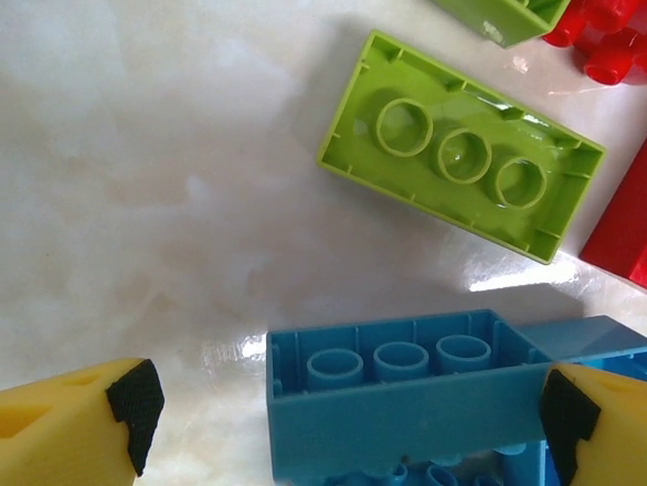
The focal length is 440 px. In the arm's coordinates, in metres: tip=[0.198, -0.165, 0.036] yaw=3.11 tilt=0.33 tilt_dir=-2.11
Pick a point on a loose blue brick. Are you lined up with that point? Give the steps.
Loose blue brick: pixel (409, 398)
Going straight down, the gripper lands at: (349, 383)
Error right in the picture ≈ 0.012 m
Error up in the picture ≈ -0.002 m
Picture right, in the arm's axes = (cos(yaw), sin(yaw)) = (cos(3.11), sin(3.11)) = (-1.000, 0.032)
Picture up, in the arm's axes = (-sin(yaw), cos(yaw)) = (-0.032, -1.000)
Move = error right · picture right + error up · picture up = 0.012 · (-1.000, 0.032) + (-0.002) · (-0.032, -1.000) = (-0.012, 0.002) m
Target = tip + move = (0.198, -0.165) + (-0.012, 0.002) = (0.186, -0.163) m
Length of the move = √((-0.012)² + 0.002²) = 0.012 m
Lined up (within 0.02 m)? 0.012 < 0.02, so yes
